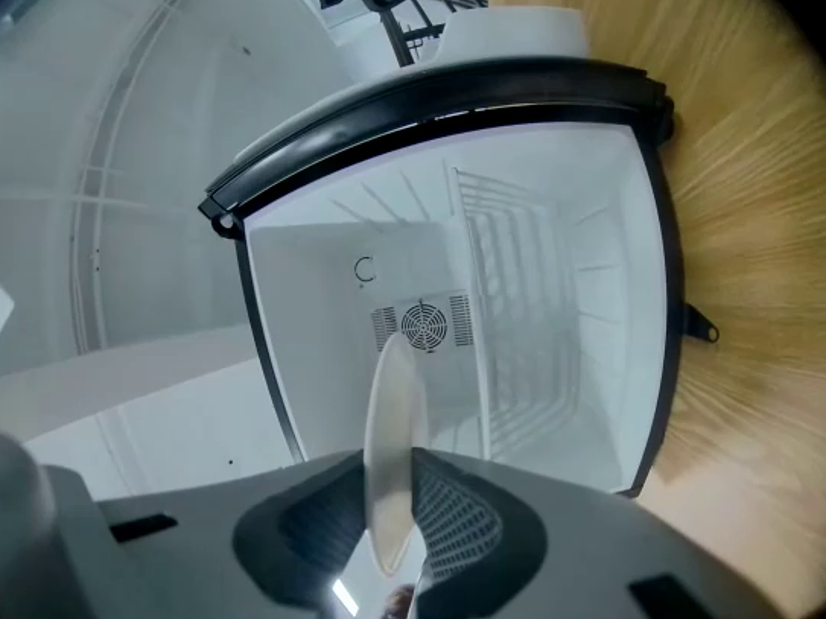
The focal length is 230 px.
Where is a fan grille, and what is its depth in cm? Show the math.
Pixel: (423, 323)
Endpoints: (408, 309), (440, 342)
Apparent size = sqrt((440 - 408)**2 + (342 - 309)**2) = 46 px
Real size ~ 8.0 cm
Depth = focal length * real size / apparent size = 230 * 8.0 / 46 = 40.0 cm
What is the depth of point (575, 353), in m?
0.319
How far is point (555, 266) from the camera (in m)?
0.311
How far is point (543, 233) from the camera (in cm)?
30.4
